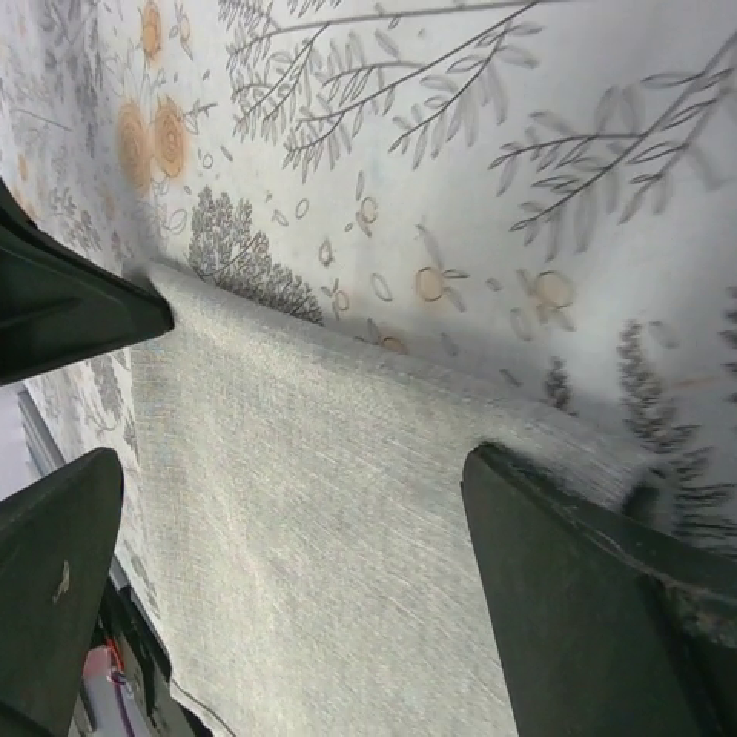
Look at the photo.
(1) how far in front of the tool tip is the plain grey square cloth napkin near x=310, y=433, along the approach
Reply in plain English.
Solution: 1.5 inches in the pointing direction.
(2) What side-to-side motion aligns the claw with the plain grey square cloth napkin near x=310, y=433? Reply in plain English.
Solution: Maybe 0.2 inches to the right.
